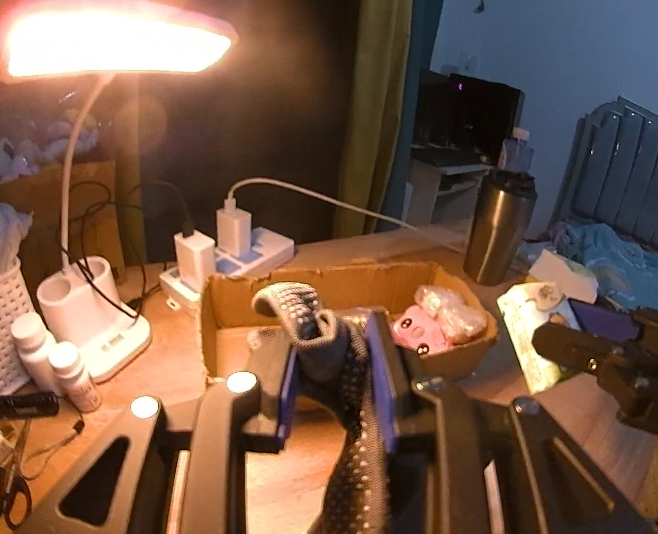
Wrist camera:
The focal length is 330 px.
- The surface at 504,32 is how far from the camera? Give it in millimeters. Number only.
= 1430
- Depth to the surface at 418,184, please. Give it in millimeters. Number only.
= 1230
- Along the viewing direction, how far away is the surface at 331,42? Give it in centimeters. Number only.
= 80.2
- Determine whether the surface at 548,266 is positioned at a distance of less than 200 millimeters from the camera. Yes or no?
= no
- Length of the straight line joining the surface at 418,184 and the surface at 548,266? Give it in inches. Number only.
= 34.6
